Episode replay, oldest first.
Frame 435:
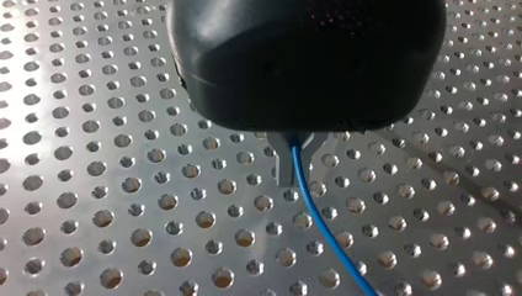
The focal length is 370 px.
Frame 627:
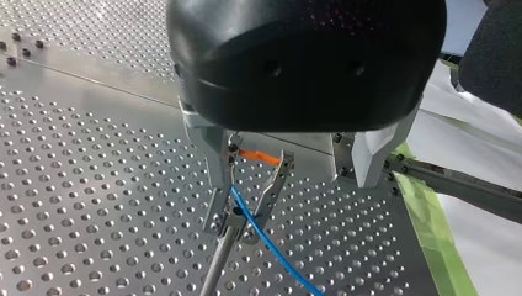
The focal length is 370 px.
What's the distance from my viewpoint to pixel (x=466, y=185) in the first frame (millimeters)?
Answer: 194 mm
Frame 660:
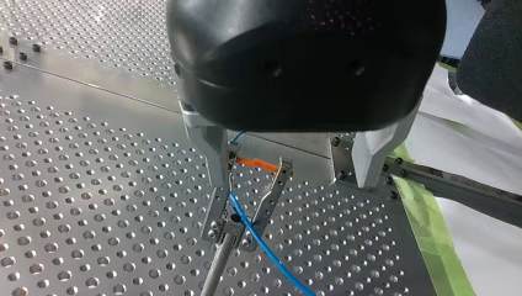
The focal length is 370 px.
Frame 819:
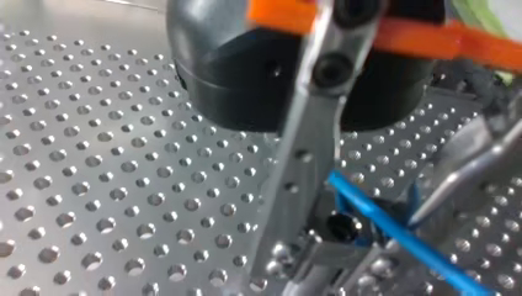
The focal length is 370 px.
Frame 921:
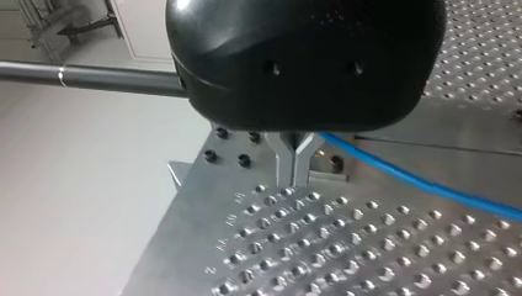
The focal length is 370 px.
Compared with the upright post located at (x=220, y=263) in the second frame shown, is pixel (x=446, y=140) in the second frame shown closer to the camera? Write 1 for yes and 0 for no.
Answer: 0
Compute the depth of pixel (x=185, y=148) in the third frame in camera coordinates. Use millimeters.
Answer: 430 mm
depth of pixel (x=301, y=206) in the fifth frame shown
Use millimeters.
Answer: 265 mm
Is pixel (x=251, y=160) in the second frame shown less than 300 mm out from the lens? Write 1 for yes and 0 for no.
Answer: 0
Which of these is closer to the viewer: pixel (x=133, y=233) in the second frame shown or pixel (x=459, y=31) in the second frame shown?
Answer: pixel (x=133, y=233) in the second frame shown
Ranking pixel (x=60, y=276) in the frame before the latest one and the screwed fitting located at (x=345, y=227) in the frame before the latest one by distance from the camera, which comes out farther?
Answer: pixel (x=60, y=276) in the frame before the latest one
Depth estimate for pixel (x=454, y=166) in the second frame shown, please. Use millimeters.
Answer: 599 mm
